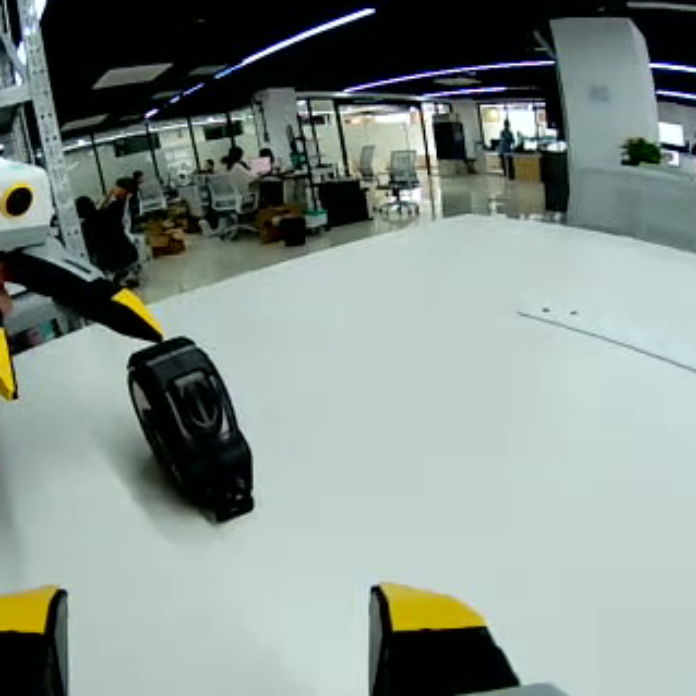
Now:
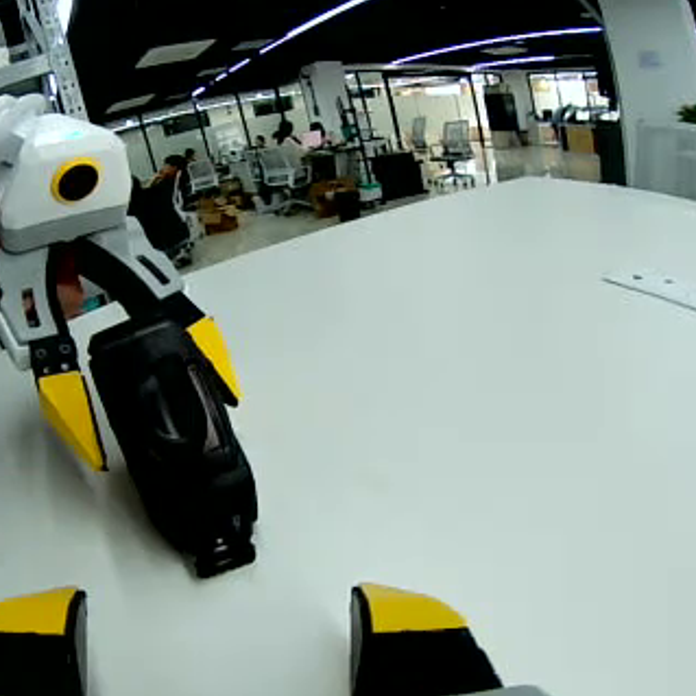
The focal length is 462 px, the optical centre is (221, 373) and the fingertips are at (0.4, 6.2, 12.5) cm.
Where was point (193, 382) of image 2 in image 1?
[213, 385]
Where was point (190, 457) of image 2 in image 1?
[210, 439]
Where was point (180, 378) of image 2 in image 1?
[204, 382]
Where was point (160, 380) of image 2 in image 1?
[193, 380]
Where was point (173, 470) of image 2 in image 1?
[196, 450]
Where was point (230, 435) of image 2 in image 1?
[234, 422]
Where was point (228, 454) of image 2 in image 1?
[233, 437]
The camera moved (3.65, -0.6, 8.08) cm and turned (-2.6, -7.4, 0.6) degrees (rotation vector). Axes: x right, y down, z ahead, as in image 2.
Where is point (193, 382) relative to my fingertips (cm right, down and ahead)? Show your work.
Match in image 1: (213, 385)
Lens distortion: small
Without the rotation = (213, 385) rotated by (2.6, 7.4, -0.6) degrees = (273, 364)
Disparity in x = 273 - 193 = 80 px
Pixels from centre = 273 - 221 = 52 px
Depth = (focal length * move right - pixels from centre * move ahead) / disparity = (462 * 3.65 - 52 * 8.08) / 80 = (1686.3 - 420.16) / 80 = 1266.14 / 80 = 15.8 cm
Right of the camera = (x - centre x) * depth / focal length = (193 - 221) * 15.8 / 462 = -1.0 cm
Down from the camera = (y - centre y) * depth / focal length = (382 - 373) * 15.8 / 462 = 0.3 cm
From the fingertips = (right, down, depth) - fingertips = (-1.0, 0.3, 15.8) - (0.4, 6.2, 12.5) = (-1.4, -5.9, 3.3) cm
Between the fingers? no
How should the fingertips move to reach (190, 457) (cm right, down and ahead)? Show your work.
Match in image 1: (210, 439)
Lens distortion: small
Without the rotation = (210, 439) rotated by (2.6, 7.4, -0.6) degrees = (270, 418)
Disparity in x = 270 - 190 = 80 px
Pixels from centre = 270 - 221 = 49 px
Depth = (focal length * move right - pixels from centre * move ahead) / disparity = (462 * 3.65 - 49 * 8.08) / 80 = (1686.3 - 395.92) / 80 = 1290.38 / 80 = 16.1 cm
Right of the camera = (x - centre x) * depth / focal length = (190 - 221) * 16.1 / 462 = -1.1 cm
Down from the camera = (y - centre y) * depth / focal length = (457 - 373) * 16.1 / 462 = 2.9 cm
From the fingertips = (right, down, depth) - fingertips = (-1.1, 2.9, 16.1) - (0.4, 6.2, 12.5) = (-1.5, -3.3, 3.6) cm
Between the fingers? no
